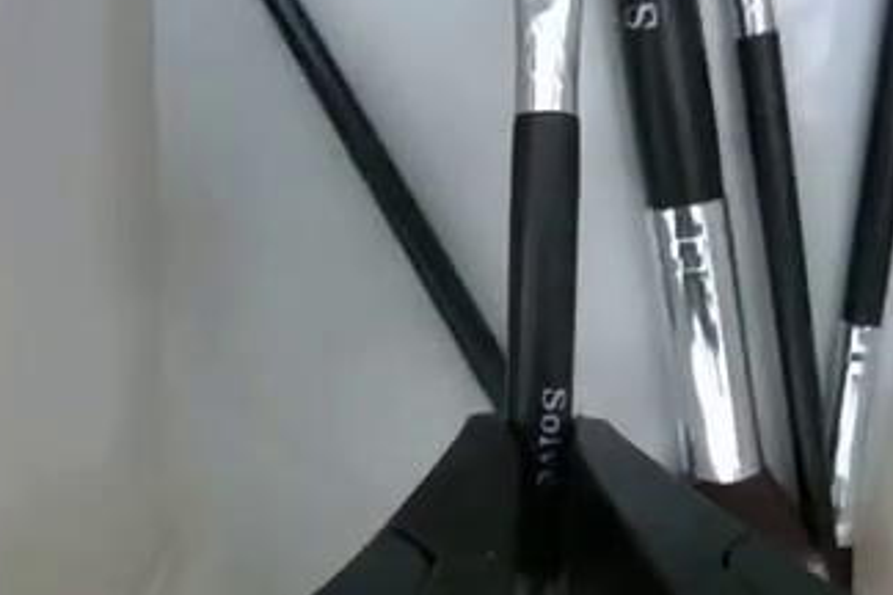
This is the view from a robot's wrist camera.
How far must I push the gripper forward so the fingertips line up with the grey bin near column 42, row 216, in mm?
Approximately 7mm

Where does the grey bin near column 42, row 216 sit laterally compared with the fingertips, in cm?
6cm to the left

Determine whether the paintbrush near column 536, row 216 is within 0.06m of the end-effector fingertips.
Yes

